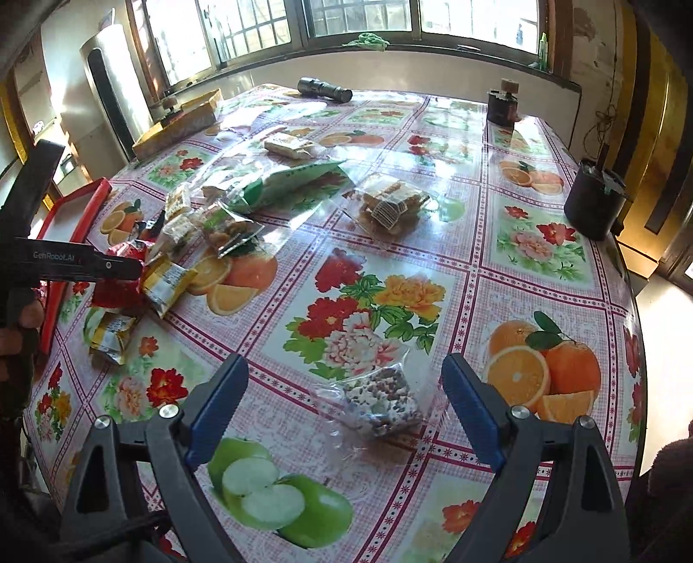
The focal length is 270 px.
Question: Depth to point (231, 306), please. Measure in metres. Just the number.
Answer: 0.180

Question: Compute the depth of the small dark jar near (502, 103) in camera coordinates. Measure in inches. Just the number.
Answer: 12.4

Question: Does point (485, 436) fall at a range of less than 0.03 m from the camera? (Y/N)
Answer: N

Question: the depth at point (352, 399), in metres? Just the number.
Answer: 0.117

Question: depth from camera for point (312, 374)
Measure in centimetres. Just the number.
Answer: 14.4

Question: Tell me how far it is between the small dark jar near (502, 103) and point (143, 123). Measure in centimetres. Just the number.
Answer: 211.8

